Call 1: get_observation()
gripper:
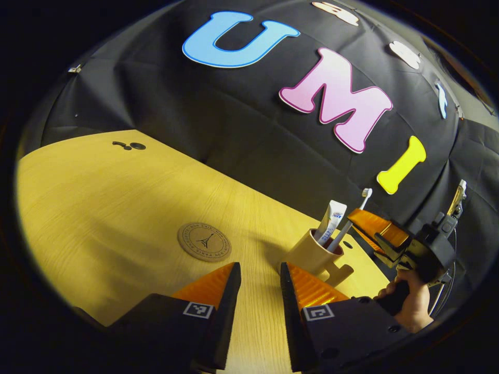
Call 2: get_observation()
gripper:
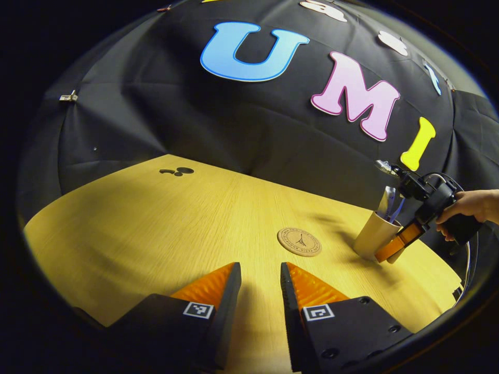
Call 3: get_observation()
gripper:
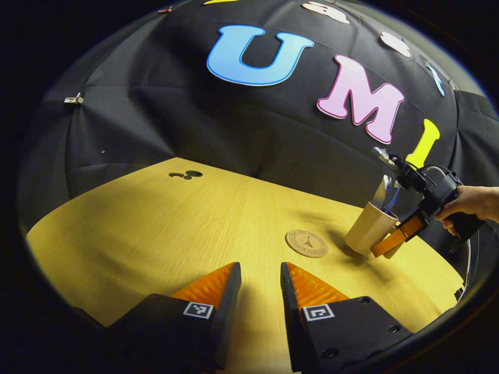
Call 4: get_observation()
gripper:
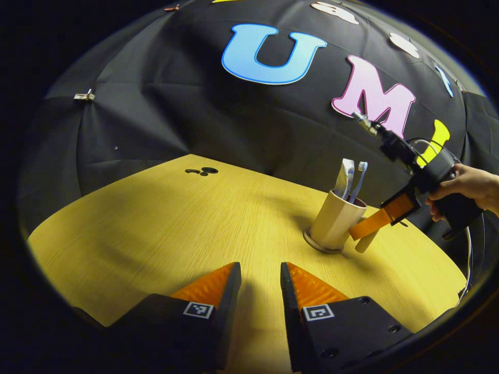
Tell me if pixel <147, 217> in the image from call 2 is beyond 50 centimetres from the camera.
no
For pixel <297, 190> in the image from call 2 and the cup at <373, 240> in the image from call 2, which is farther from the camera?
pixel <297, 190> in the image from call 2
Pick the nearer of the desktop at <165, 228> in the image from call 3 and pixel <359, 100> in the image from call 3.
the desktop at <165, 228> in the image from call 3
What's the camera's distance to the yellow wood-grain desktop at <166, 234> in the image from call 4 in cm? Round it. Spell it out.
twenty centimetres
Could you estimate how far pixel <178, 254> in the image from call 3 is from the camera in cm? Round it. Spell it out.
eighteen centimetres
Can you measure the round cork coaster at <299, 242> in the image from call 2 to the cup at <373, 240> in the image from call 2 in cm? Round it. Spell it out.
sixteen centimetres
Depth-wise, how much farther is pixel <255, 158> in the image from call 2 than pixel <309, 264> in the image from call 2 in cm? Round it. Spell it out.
thirty-five centimetres
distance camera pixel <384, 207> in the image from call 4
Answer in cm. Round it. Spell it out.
eighteen centimetres
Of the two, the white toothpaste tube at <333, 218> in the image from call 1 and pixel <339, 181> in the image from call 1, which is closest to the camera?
the white toothpaste tube at <333, 218> in the image from call 1
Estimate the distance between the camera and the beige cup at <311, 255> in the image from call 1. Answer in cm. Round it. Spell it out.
twenty-four centimetres
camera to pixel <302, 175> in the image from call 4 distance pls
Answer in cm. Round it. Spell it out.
sixty centimetres
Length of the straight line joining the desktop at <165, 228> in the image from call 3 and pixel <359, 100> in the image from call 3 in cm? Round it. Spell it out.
sixty-eight centimetres
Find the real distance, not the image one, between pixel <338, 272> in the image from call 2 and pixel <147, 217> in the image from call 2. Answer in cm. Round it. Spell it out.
thirty-one centimetres
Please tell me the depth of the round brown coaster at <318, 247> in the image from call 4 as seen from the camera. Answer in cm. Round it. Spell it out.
twenty-five centimetres
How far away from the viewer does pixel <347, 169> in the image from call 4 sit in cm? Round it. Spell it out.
twenty-four centimetres
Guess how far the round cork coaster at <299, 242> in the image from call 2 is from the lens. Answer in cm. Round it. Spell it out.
twenty-seven centimetres
